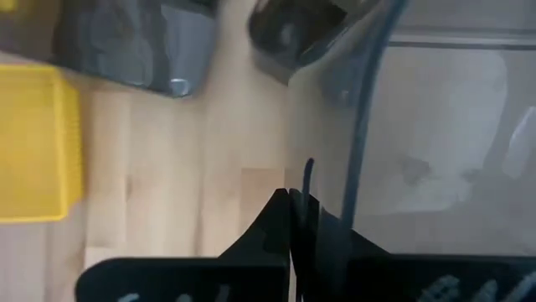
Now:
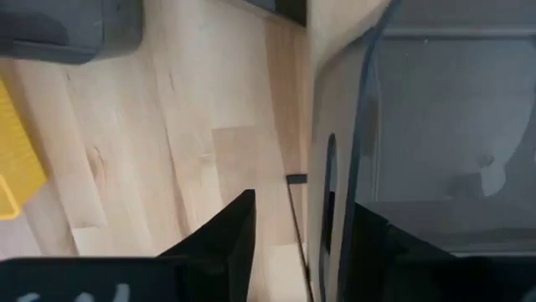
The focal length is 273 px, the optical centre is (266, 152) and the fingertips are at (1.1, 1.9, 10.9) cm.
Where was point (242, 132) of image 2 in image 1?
[266, 172]
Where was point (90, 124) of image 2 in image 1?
[140, 150]
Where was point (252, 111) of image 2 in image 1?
[276, 157]
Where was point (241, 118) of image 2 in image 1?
[267, 161]
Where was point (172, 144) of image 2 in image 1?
[205, 179]
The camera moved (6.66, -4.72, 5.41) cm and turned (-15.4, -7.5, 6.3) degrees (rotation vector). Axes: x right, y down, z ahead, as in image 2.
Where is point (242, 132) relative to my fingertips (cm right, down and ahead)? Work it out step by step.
Same point in image 1: (266, 172)
Lens distortion: small
With the camera's turn undone = (266, 172) rotated by (15.4, 7.5, -6.3) degrees = (301, 96)
Shift in x = 301 − 242 = 59 px
Pixels from centre = 301 − 266 = 35 px
Depth = (focal length × move right − pixels from centre × move ahead) / shift = (273 × 6.66 − 35 × 5.41) / 59 = (1818.18 − 189.35) / 59 = 1628.83 / 59 = 27.6 cm
Right of the camera = (x − centre x) × depth / focal length = (242 − 266) × 27.6 / 273 = -2.4 cm
Down from the camera = (y − centre y) × depth / focal length = (132 − 152) × 27.6 / 273 = -2.0 cm
From the fingertips = (right, down, depth) − fingertips = (-2.4, -2.0, 27.6) − (1.1, 1.9, 10.9) = (-3.5, -3.9, 16.7) cm
Would closing now pinch that exact spot? no
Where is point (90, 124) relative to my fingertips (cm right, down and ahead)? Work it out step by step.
Same point in image 1: (140, 150)
Lens distortion: small
With the camera's turn undone = (140, 150) rotated by (15.4, 7.5, -6.3) degrees = (175, 89)
Shift in x = 175 − 90 = 85 px
Pixels from centre = 175 − 266 = -91 px
Depth = (focal length × move right − pixels from centre × move ahead) / shift = (273 × 6.66 − (-91) × 5.41) / 85 = (1818.18 − (-492.31)) / 85 = 2310.49 / 85 = 27.2 cm
Right of the camera ≈ -17.7 cm
Down from the camera ≈ -2.8 cm
From the fingertips = (right, down, depth) − fingertips = (-17.7, -2.8, 27.2) − (1.1, 1.9, 10.9) = (-18.8, -4.7, 16.3) cm
Would closing now pinch that exact spot? no
